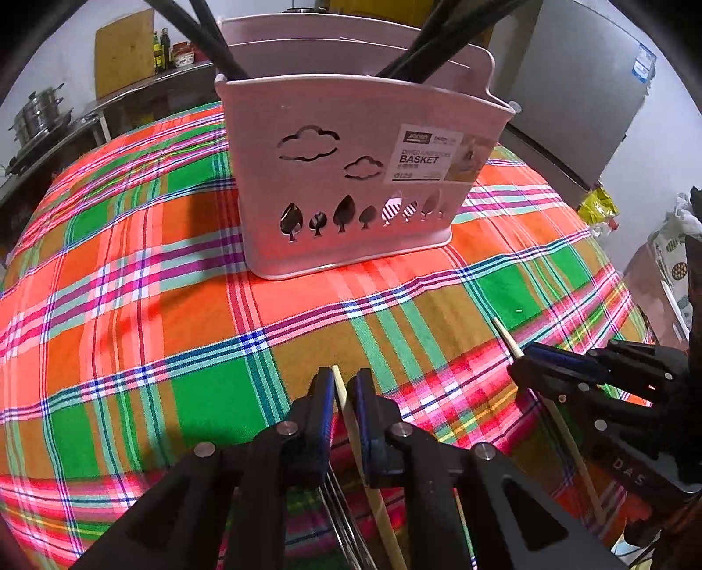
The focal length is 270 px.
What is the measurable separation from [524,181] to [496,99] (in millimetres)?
214

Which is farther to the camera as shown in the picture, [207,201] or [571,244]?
[571,244]

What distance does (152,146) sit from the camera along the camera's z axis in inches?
8.42

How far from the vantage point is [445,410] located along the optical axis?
124 millimetres

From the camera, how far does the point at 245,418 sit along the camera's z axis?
11.0cm

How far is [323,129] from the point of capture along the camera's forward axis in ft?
0.283

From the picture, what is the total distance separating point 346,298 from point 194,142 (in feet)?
0.776

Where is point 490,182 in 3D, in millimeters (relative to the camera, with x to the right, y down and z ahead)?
(155, -136, 242)

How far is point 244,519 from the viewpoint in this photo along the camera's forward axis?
0.144 ft

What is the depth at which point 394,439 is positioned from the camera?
7.4 centimetres

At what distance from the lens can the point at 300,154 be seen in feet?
0.311

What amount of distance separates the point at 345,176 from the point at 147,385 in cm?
14.3

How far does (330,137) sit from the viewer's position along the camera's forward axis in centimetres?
9.1

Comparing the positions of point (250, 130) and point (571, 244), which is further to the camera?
point (571, 244)

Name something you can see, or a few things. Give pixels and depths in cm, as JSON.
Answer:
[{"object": "chopstick", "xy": [351, 421], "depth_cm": 11.0}]

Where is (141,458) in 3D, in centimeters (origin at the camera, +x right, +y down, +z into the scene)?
(-10.2, 7.5, 8.8)

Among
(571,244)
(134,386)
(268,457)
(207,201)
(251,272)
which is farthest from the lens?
(571,244)

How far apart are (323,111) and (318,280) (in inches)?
3.67
